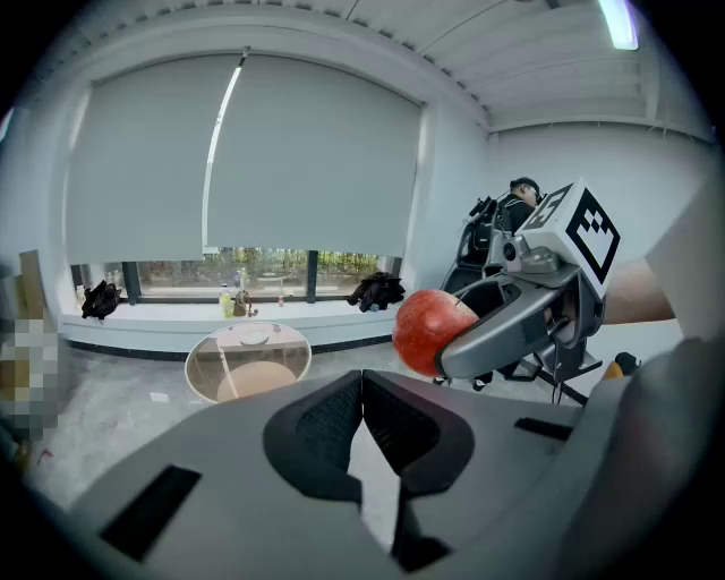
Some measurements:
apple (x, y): (429, 329)
